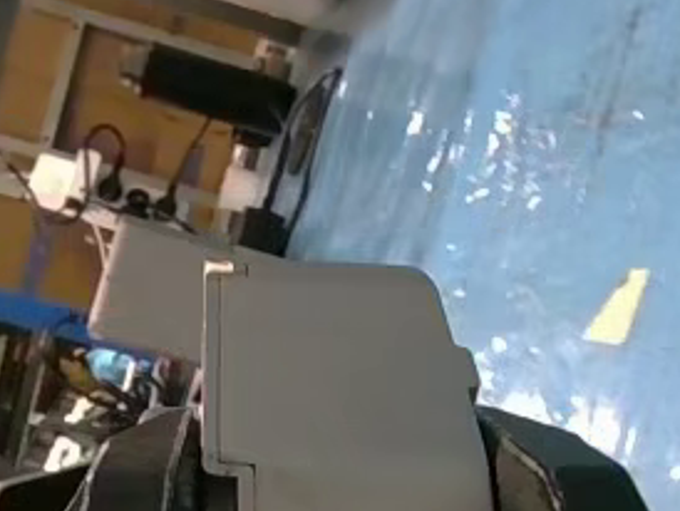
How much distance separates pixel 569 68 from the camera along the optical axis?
44.8cm

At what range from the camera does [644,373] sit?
1.013 ft

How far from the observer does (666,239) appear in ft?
1.058

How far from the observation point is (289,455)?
82 millimetres

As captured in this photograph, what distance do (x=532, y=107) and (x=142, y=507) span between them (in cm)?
42.9

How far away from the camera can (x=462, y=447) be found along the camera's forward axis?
3.31 inches

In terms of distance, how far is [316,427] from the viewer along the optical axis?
0.279 ft

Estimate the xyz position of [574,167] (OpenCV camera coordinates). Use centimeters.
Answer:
(9.2, -3.4, 40.8)

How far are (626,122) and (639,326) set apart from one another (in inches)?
3.53

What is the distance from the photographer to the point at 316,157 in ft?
3.439

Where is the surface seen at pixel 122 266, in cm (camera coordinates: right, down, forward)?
(-19.0, 1.0, 84.7)

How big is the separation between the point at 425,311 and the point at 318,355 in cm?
1.4

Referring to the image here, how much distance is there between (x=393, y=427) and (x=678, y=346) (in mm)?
230

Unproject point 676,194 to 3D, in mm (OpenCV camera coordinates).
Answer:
(105, -18, 326)

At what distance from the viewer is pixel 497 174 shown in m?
0.496

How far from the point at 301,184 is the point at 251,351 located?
984mm

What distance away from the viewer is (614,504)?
0.073 m
